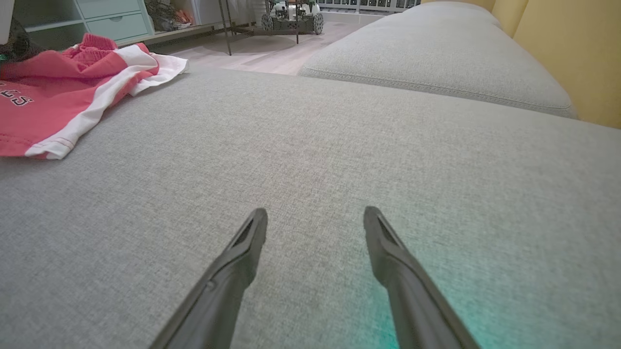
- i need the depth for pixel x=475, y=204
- 13.1cm
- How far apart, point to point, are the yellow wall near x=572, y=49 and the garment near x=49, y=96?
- 93.5cm
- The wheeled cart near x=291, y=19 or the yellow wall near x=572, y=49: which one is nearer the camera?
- the yellow wall
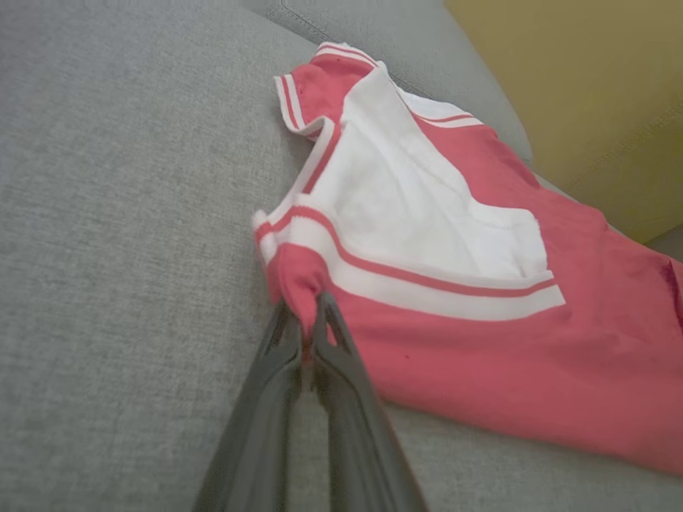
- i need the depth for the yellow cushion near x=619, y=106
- 62.3cm
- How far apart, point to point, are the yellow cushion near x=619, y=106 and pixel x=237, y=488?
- 80.2cm
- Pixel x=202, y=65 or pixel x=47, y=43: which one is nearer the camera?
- pixel x=47, y=43
